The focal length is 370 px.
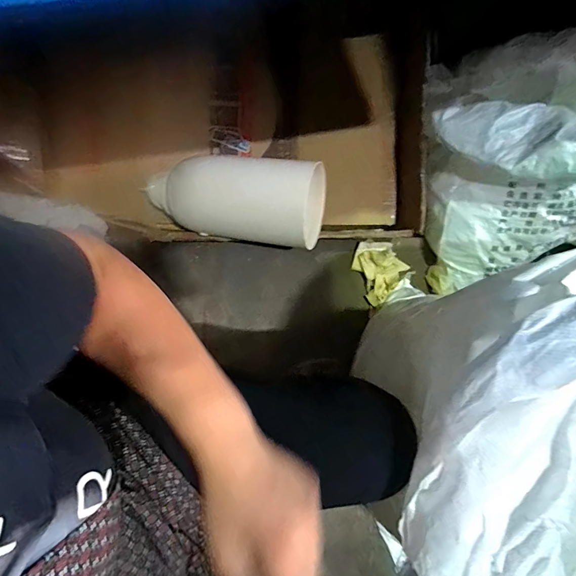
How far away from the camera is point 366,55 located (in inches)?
29.64

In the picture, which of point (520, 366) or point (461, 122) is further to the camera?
point (461, 122)

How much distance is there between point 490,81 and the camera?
0.737 metres

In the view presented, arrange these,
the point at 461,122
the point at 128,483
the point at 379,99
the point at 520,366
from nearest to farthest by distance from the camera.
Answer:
the point at 520,366 → the point at 128,483 → the point at 461,122 → the point at 379,99

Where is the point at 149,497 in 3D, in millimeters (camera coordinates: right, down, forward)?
(-128, 194, 347)

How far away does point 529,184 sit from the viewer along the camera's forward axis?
26.79 inches

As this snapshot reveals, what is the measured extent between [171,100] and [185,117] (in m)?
0.042

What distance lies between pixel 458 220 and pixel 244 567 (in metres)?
0.729

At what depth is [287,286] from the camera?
0.872 m

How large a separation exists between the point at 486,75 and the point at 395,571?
97.1cm

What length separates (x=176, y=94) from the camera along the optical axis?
0.789 meters

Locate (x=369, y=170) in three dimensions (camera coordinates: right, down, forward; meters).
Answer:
(0.187, -0.268, 0.857)

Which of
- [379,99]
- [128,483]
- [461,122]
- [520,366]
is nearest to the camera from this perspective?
[520,366]

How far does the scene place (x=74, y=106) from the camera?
754mm

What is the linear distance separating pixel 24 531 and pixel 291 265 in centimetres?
72.0

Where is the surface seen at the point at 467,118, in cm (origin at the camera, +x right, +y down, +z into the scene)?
(32.2, -30.4, 67.0)

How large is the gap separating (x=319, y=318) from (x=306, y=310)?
0.035 m

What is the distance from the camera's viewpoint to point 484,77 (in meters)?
0.737

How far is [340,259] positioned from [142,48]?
57.7 cm

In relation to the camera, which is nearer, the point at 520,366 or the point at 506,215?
the point at 520,366

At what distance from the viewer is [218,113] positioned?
0.827 metres

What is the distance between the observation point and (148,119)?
803 mm
